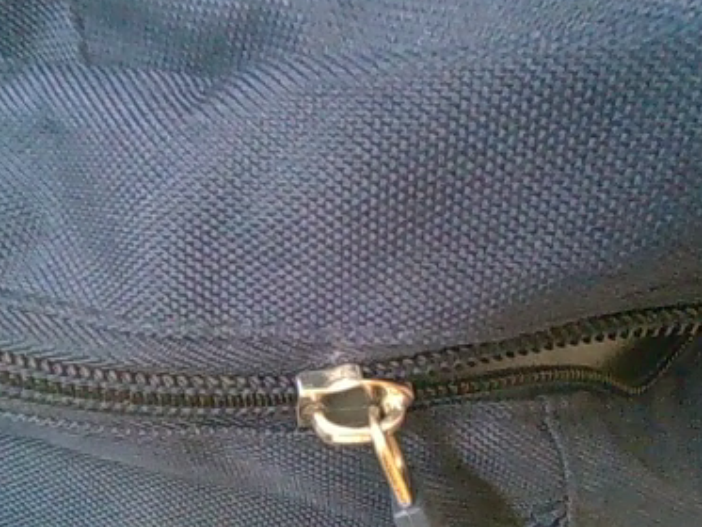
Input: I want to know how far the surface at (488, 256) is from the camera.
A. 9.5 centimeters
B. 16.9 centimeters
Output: A
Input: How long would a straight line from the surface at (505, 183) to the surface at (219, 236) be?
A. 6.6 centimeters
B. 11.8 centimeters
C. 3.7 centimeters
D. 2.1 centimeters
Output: C
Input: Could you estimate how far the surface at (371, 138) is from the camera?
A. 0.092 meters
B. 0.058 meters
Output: A
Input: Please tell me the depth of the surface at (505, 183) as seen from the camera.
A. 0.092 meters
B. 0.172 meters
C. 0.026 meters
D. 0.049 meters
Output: A
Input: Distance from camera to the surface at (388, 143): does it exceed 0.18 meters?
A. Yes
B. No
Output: B
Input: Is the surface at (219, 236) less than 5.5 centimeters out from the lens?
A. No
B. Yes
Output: A
